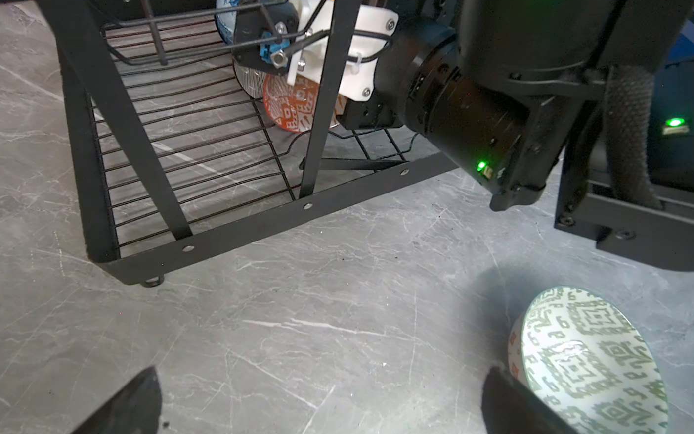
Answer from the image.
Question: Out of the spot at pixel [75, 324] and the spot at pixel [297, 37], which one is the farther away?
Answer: The spot at pixel [75, 324].

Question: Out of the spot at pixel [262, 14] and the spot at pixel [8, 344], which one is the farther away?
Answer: The spot at pixel [8, 344].

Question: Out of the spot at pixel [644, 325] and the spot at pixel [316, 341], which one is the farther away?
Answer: The spot at pixel [644, 325].

